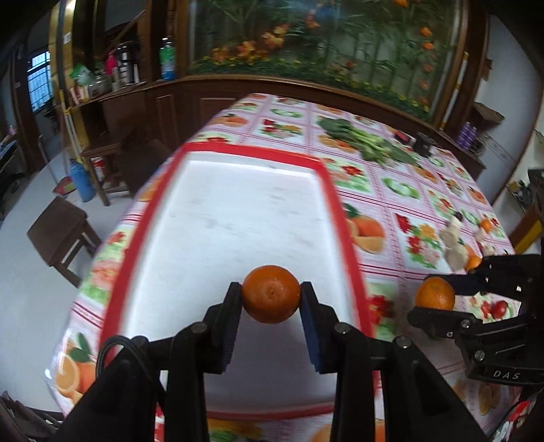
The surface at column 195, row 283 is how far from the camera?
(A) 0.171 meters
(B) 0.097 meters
A
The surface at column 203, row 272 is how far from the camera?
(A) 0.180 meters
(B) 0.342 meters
A
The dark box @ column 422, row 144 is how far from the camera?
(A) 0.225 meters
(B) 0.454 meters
B
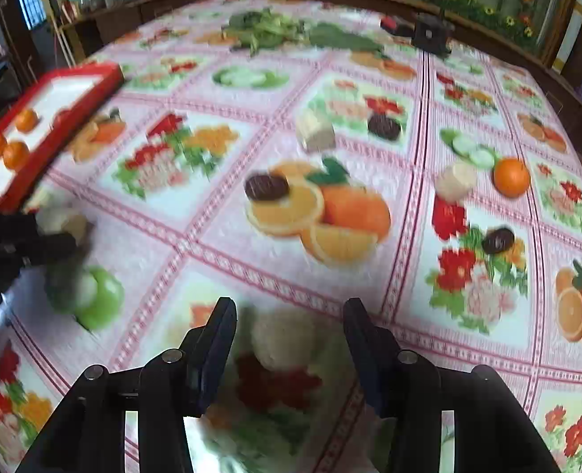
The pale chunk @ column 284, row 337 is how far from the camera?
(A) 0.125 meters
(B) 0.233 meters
A
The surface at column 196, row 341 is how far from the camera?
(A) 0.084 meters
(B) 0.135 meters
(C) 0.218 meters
A
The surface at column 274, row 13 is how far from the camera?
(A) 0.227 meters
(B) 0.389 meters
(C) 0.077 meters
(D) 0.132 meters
B
